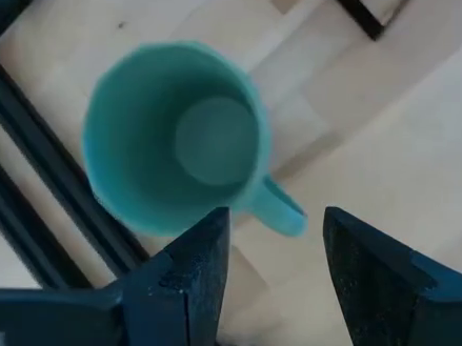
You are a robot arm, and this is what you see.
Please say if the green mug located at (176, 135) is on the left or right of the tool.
left
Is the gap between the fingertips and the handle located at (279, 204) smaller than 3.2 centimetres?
No
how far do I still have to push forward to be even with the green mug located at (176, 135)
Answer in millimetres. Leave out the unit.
140
